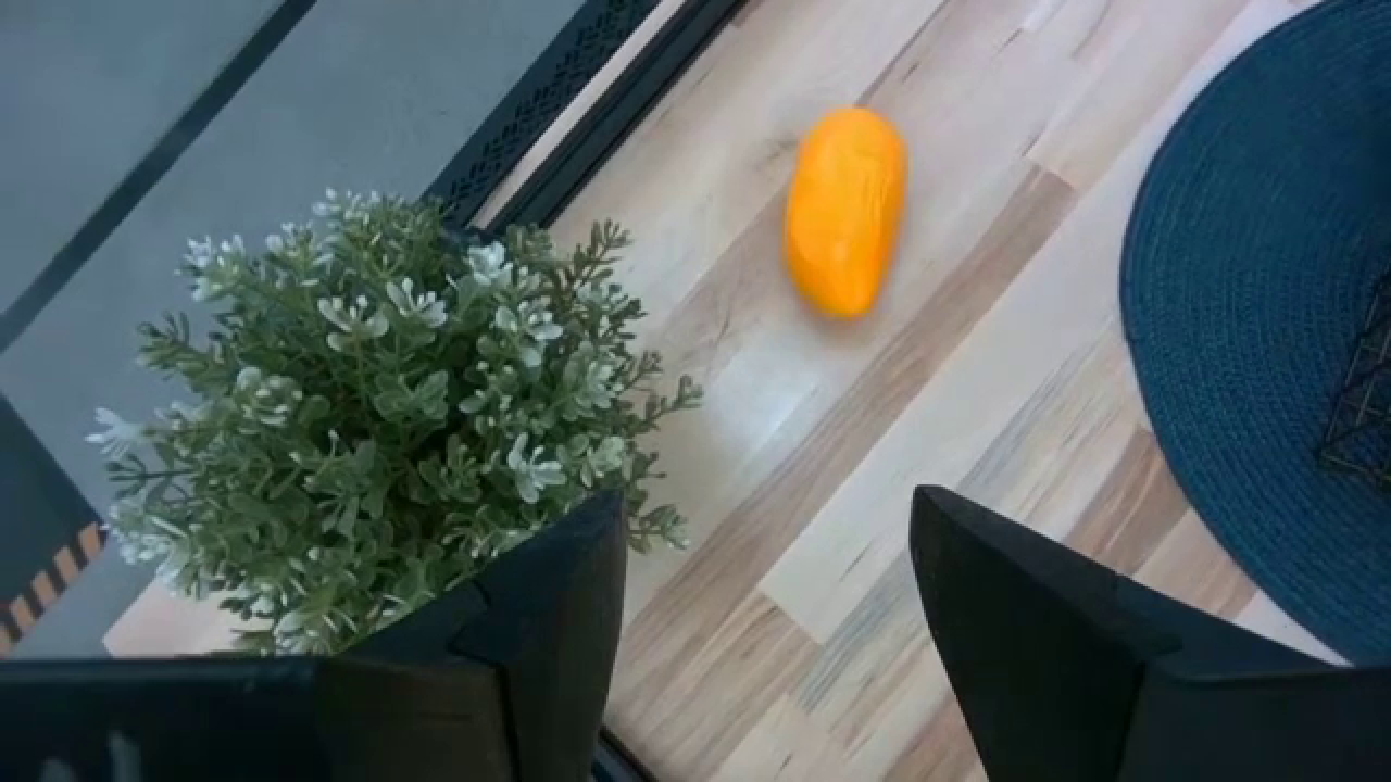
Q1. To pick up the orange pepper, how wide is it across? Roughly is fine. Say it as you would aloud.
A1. Five centimetres.

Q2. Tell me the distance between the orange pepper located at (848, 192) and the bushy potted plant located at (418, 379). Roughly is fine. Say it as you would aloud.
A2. Twenty-three centimetres.

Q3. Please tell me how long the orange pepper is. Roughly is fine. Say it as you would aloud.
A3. Eleven centimetres.

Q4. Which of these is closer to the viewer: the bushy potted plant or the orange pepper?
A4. The bushy potted plant.

